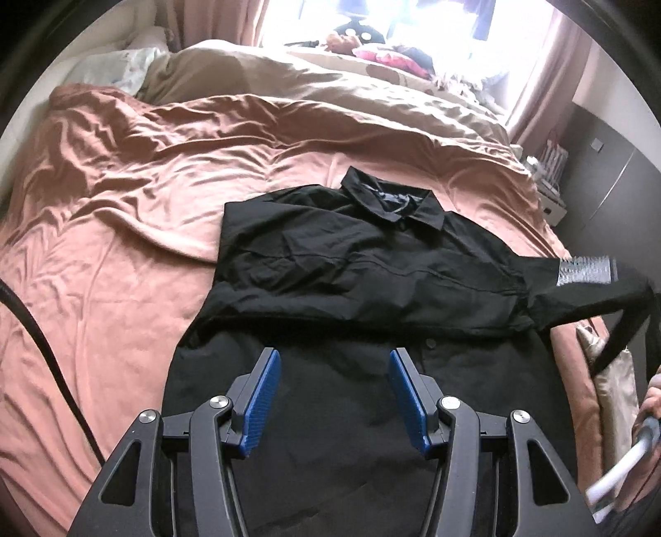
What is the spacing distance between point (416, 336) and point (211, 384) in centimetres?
20.7

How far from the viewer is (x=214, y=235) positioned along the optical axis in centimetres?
30.7

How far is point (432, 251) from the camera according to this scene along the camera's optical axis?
34.6 cm

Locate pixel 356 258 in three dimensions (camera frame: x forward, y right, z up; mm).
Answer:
(293, 28, 32)

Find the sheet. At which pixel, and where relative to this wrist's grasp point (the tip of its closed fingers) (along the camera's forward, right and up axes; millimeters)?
(124, 198), offset (181, -358, 186)

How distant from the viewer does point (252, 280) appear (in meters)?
0.260

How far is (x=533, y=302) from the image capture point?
0.293m

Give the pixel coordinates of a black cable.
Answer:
(46, 351)

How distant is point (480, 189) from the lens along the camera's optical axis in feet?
1.769

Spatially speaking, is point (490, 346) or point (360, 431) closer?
point (360, 431)

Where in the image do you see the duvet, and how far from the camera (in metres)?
[314,87], 0.629 metres

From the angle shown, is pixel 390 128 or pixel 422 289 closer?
pixel 422 289

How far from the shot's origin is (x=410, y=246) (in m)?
0.346

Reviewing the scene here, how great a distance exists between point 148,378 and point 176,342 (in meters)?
0.048

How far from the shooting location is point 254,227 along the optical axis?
28.6 cm

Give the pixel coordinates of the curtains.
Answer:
[550,62]

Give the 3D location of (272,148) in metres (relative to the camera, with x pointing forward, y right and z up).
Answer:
(0.474, -0.125, 0.291)

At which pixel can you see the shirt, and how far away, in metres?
(355, 264), 0.286 metres

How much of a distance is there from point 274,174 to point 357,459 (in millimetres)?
443

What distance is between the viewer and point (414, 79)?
0.981 m

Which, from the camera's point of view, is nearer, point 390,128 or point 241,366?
point 241,366

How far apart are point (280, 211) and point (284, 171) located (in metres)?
0.169
